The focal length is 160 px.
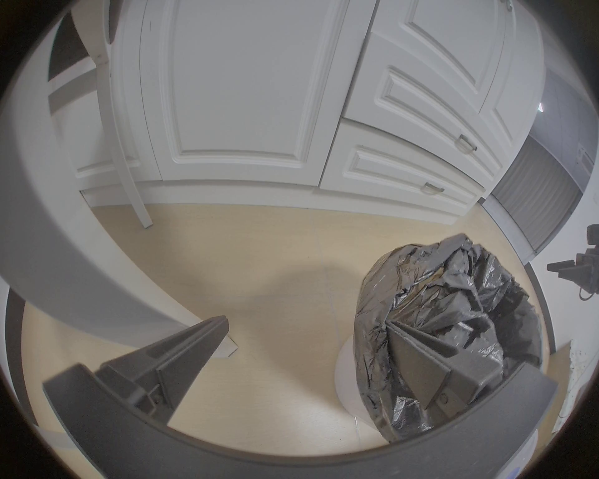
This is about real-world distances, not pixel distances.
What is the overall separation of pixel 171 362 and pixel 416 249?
0.531 feet

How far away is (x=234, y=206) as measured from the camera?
42.3 centimetres

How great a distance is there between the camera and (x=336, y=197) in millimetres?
451

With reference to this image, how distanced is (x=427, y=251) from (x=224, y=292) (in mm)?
311

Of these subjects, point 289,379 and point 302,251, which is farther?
point 302,251

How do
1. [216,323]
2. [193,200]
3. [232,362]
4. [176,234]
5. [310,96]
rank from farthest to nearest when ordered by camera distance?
[193,200] → [176,234] → [310,96] → [232,362] → [216,323]

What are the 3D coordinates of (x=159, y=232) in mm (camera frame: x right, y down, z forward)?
(-345, -19, 325)

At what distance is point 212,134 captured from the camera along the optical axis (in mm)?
267

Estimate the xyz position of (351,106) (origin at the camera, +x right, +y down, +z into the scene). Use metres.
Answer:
(0.101, -0.256, 0.247)

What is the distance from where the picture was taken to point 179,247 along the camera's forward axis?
12.43 inches

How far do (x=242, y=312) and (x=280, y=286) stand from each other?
0.285 ft

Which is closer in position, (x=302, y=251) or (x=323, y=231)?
(x=302, y=251)

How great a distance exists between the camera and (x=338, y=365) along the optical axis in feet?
0.761

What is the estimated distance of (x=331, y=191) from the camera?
1.410 ft

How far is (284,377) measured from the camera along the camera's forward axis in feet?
0.686

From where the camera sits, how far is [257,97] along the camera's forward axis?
22.7 centimetres

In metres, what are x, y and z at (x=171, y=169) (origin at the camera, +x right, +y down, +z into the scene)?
(-0.296, -0.166, 0.300)

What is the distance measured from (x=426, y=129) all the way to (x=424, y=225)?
1.393ft

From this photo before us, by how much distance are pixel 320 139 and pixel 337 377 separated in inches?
17.89

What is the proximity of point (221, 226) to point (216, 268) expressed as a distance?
11.6 cm

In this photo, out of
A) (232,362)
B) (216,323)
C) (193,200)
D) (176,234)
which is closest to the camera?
(216,323)

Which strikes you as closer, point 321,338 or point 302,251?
point 321,338

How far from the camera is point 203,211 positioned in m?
0.392
